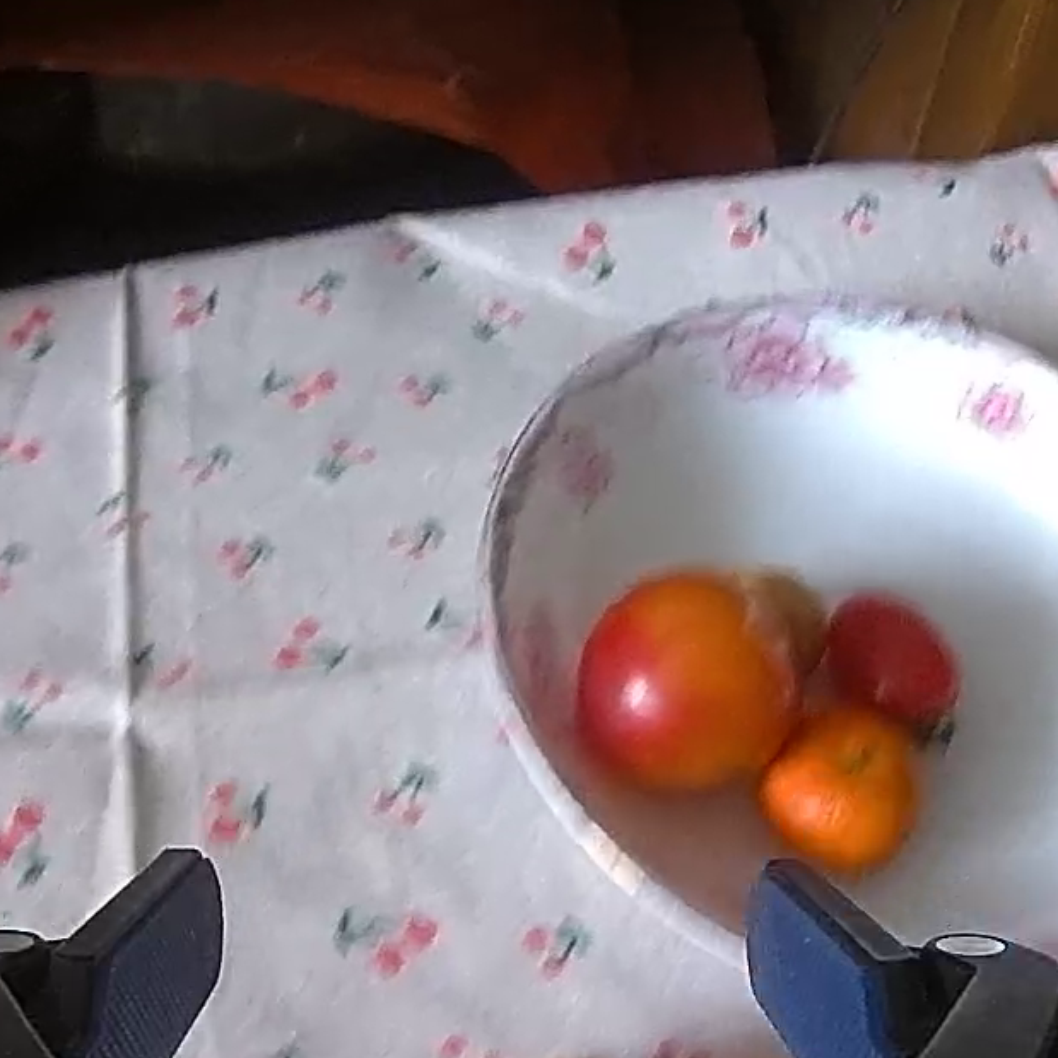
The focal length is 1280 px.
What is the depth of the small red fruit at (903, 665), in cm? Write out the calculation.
Physical size ≈ 3.1 cm
Edge pixels: (826, 631), (959, 690)
Apparent size = √((959 − 826)² + (690 − 631)²) = 145 px
Depth = focal length × physical size ÷ apparent size = 1280 × 3.1 ÷ 145 = 27.4 cm
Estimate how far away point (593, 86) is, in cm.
40.3
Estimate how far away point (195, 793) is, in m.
0.257
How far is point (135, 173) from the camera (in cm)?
40.4
